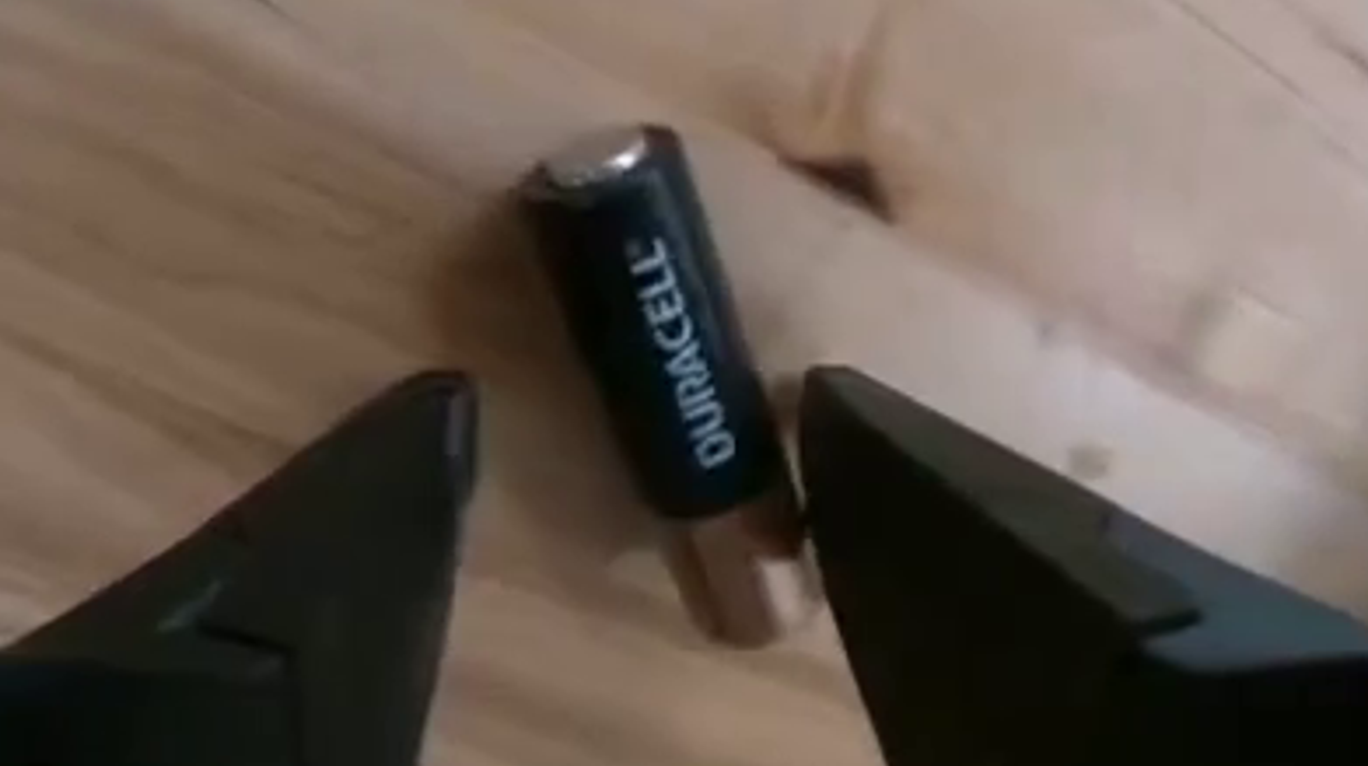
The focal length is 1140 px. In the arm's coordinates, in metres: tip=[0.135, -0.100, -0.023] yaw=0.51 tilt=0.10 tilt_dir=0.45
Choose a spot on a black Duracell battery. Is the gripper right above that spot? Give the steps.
Black Duracell battery: pixel (663, 376)
Spot straight below the gripper: (637, 415)
Gap right in the image ≈ 0.000 m
Gap up in the image ≈ 0.010 m
Image right, in the arm's axes = (cos(yaw), sin(yaw)) = (cos(0.51), sin(0.51)) = (0.873, 0.488)
Image up, in the arm's axes = (-sin(yaw), cos(yaw)) = (-0.488, 0.873)
Move = gap right × image right + gap up × image up = 0.000 × (0.873, 0.488) + 0.010 × (-0.488, 0.873) = (-0.005, 0.009) m
New position = tip + move = (0.135, -0.100) + (-0.005, 0.009) = (0.130, -0.091) m
Distance to move = √((-0.005)² + 0.009²) = 0.010 m
Lined up (within 0.02 m)? 0.010 < 0.02, so yes
